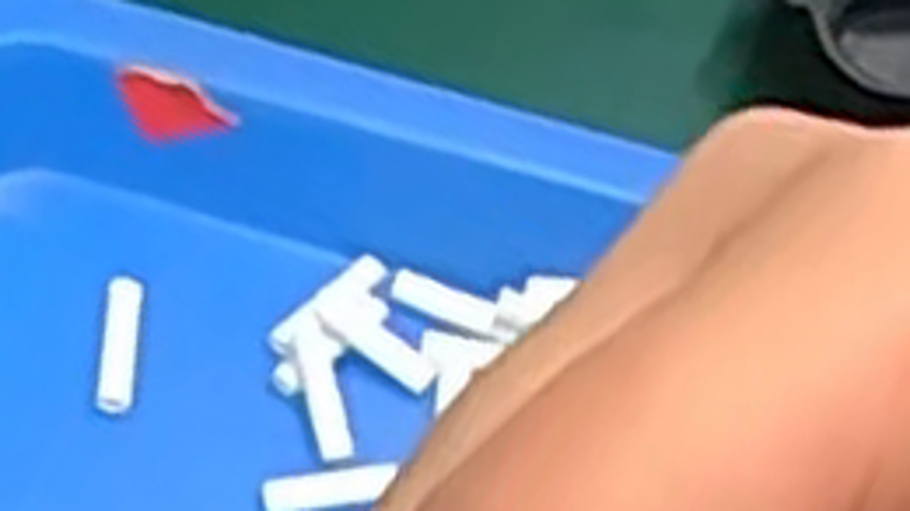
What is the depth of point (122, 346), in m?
0.365
